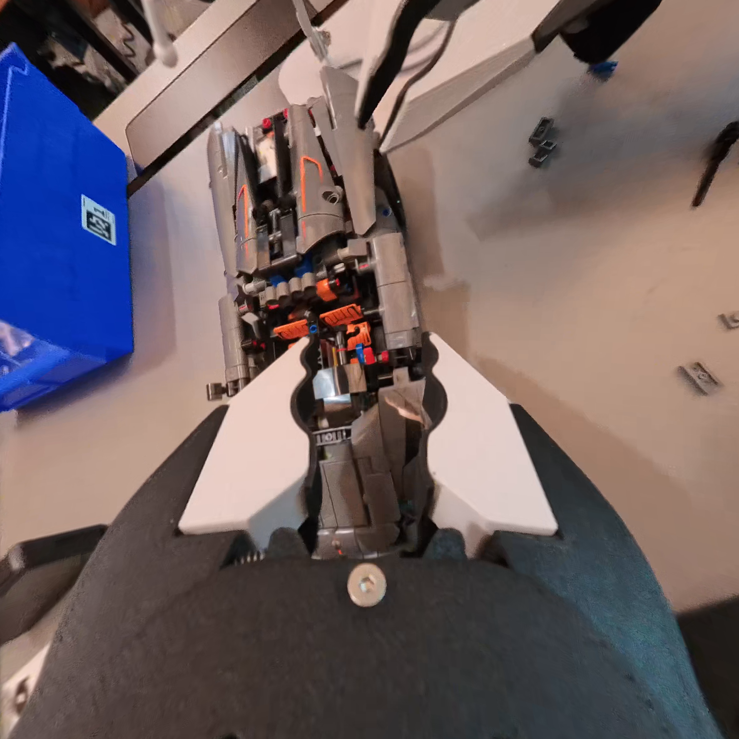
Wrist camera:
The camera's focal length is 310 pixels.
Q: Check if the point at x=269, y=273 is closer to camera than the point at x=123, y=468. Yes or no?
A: Yes
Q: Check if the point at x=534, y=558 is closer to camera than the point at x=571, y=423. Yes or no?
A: Yes
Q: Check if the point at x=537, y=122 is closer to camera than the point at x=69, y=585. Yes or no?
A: Yes
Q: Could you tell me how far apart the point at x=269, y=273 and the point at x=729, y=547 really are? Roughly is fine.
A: About 26 centimeters
